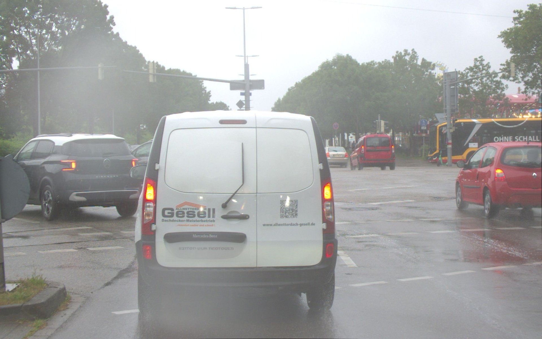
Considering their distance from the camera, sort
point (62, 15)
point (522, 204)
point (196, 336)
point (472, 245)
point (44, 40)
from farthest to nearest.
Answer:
point (44, 40) > point (62, 15) > point (522, 204) > point (472, 245) > point (196, 336)

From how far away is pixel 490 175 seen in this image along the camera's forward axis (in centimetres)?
1881

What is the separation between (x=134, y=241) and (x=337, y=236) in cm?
164

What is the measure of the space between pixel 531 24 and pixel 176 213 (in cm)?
7026

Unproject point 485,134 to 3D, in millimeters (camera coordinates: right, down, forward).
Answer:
(14803, -2175, 66289)

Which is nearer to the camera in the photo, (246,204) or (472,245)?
(246,204)

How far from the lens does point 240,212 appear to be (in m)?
7.82

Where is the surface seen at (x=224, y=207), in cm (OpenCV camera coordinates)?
(-36, 33, 779)

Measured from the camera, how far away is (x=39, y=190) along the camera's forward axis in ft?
27.3

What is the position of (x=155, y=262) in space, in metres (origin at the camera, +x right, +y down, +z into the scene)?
(-0.92, 0.77, 7.79)

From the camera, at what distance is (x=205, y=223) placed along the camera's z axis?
7784 millimetres

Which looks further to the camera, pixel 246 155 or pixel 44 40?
pixel 44 40

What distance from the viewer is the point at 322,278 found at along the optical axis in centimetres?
784

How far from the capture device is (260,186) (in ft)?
25.6

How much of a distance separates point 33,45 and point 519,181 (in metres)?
51.6

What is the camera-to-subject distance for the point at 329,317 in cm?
798

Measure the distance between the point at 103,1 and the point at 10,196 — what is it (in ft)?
194

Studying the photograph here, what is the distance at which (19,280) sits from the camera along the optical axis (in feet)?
30.0

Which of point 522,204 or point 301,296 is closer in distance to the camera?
point 301,296

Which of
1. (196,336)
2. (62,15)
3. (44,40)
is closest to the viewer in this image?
(196,336)

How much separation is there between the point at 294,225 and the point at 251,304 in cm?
73

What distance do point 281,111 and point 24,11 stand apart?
61.1 metres

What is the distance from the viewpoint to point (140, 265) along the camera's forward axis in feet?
25.6
